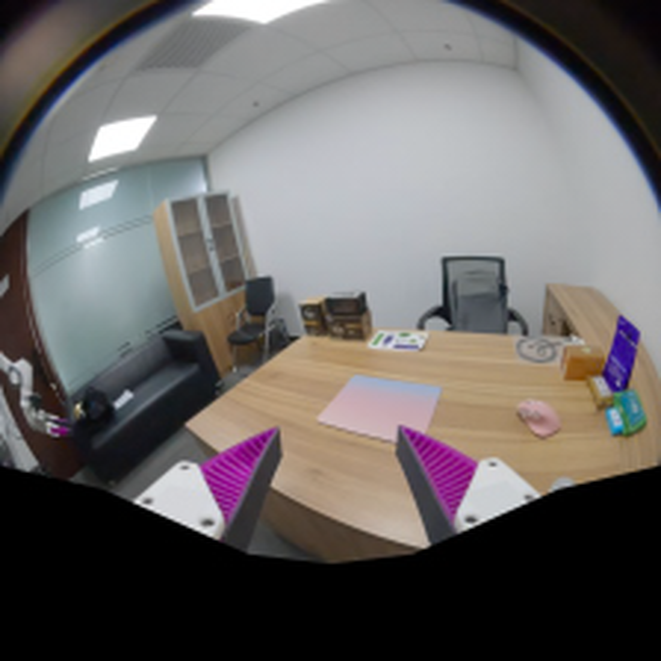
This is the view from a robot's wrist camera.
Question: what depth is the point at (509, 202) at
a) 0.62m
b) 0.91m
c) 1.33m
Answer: c)

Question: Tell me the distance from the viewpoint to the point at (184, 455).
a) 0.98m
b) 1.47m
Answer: b)

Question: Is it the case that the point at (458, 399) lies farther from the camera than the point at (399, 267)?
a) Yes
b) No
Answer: b)

